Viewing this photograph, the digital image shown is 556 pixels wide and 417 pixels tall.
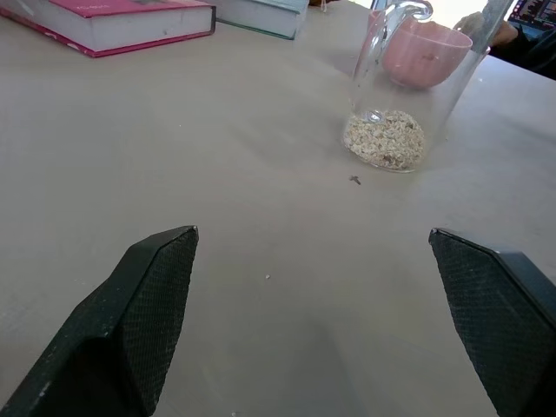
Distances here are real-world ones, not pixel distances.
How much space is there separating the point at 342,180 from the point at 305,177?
0.077 feet

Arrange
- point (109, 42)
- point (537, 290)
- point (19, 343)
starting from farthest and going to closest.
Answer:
point (109, 42) → point (19, 343) → point (537, 290)

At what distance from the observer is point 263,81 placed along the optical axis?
0.300 m

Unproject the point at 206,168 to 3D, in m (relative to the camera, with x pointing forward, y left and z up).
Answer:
(0.186, 0.039, 0.022)

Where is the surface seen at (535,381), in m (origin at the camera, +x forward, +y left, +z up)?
(0.061, -0.047, -0.031)

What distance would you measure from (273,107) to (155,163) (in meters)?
0.116

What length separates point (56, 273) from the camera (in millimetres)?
119

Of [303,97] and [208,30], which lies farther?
[208,30]

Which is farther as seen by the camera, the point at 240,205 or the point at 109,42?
the point at 109,42

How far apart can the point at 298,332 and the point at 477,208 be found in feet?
0.509

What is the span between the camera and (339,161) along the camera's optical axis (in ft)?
0.725

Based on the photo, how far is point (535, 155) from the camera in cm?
29.7

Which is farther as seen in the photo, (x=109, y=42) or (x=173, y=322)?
(x=109, y=42)

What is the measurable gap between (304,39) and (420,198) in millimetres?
322

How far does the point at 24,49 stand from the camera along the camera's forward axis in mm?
254

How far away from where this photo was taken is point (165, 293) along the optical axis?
0.251 ft

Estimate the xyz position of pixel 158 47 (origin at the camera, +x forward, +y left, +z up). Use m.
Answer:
(0.316, 0.111, 0.152)

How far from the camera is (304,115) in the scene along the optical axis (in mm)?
260

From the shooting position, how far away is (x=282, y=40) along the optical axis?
42.0 centimetres

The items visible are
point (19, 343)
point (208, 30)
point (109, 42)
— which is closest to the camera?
point (19, 343)

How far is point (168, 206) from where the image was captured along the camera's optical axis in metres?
0.156

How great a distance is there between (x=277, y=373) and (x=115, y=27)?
0.300 m
